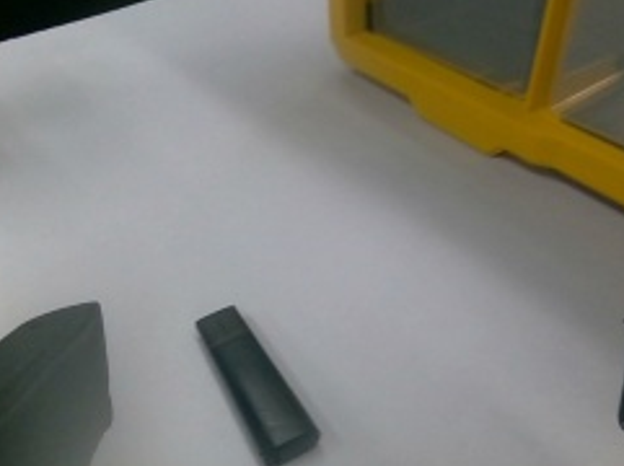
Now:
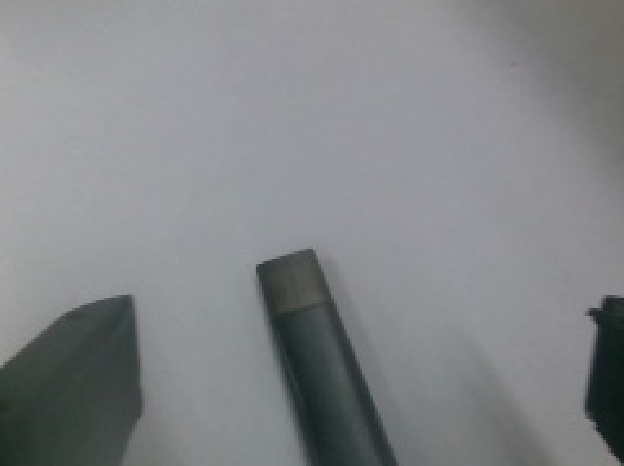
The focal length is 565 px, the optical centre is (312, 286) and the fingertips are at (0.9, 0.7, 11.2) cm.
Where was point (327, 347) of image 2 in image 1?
[252, 359]
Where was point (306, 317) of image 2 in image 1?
[234, 344]
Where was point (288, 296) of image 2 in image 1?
[220, 334]
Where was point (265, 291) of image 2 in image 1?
[203, 336]
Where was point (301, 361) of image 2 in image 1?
[233, 374]
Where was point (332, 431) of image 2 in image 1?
[263, 408]
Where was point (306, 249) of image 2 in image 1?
[230, 306]
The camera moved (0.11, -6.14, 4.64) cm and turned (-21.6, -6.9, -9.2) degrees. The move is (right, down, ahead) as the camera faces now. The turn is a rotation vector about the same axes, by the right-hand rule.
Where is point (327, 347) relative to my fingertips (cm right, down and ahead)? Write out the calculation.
Match in image 1: (252, 359)
Lens distortion: small
Corrected for the turn = (252, 359) rotated by (21.6, 6.9, 9.2) degrees = (327, 138)
Shift in y = 138 - 347 = -209 px
Pixels from centre = 138 - 286 = -148 px
Depth = (focal length · move down - pixels from centre · move ahead) / shift = (565 · (-6.14) - (-148) · 4.64) / (-209) = (-3469.1 - (-686.72)) / (-209) = -2782.38 / (-209) = 13.3 cm
Right of the camera = (x - centre x) · depth / focal length = (327 - 312) · 13.3 / 565 = 0.4 cm
Down from the camera = (y - centre y) · depth / focal length = (347 - 286) · 13.3 / 565 = 1.4 cm
Offset = (right, down, depth) - fingertips = (0.4, 1.4, 13.3) - (0.9, 0.7, 11.2) = (-0.5, 0.7, 2.1) cm
Between the fingers? no
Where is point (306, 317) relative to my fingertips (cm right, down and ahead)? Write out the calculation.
Match in image 1: (234, 344)
Lens distortion: small
Corrected for the turn = (234, 344) rotated by (21.6, 6.9, 9.2) degrees = (311, 120)
Shift in y = 120 - 317 = -197 px
Pixels from centre = 120 - 286 = -166 px
Depth = (focal length · move down - pixels from centre · move ahead) / shift = (565 · (-6.14) - (-166) · 4.64) / (-197) = (-3469.1 - (-770.24)) / (-197) = -2698.86 / (-197) = 13.7 cm
Right of the camera = (x - centre x) · depth / focal length = (306 - 312) · 13.7 / 565 = -0.1 cm
Down from the camera = (y - centre y) · depth / focal length = (317 - 286) · 13.7 / 565 = 0.8 cm
Offset = (right, down, depth) - fingertips = (-0.1, 0.8, 13.7) - (0.9, 0.7, 11.2) = (-1.0, 0.1, 2.5) cm
Between the fingers? no
